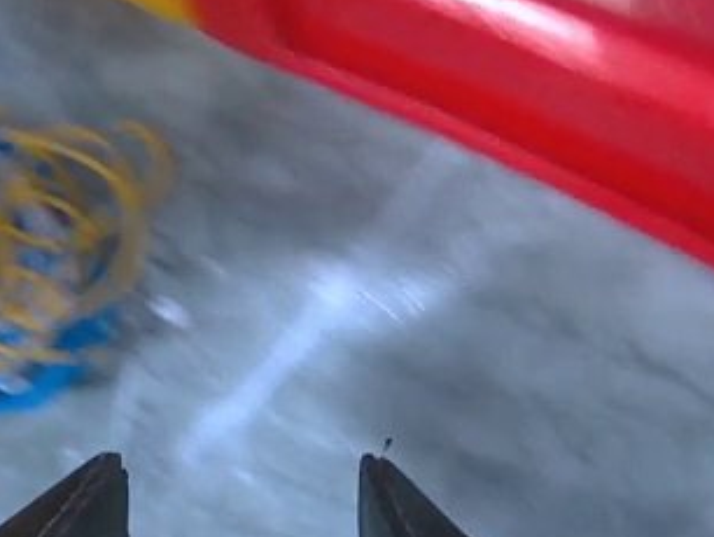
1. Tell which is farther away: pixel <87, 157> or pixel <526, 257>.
Pixel <87, 157> is the farther one.
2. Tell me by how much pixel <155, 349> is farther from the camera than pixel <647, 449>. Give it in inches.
About 1.5 in further away.
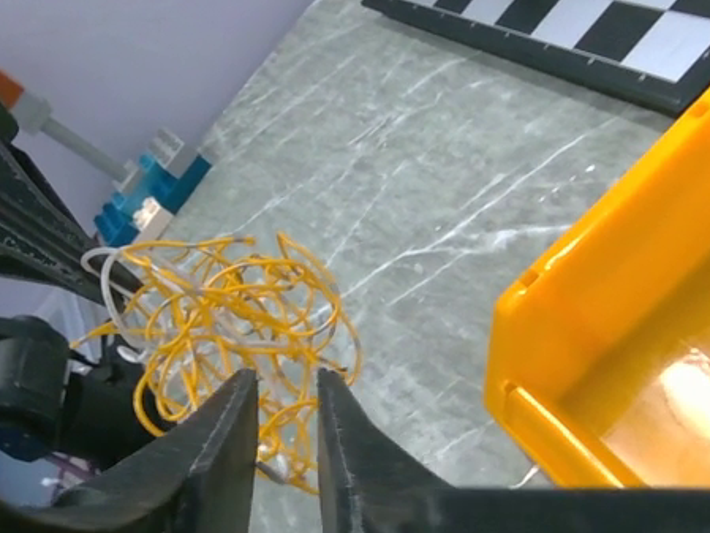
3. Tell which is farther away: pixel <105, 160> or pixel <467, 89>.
Pixel <105, 160> is the farther one.
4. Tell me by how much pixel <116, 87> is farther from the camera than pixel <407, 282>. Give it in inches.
About 9.2 in further away.
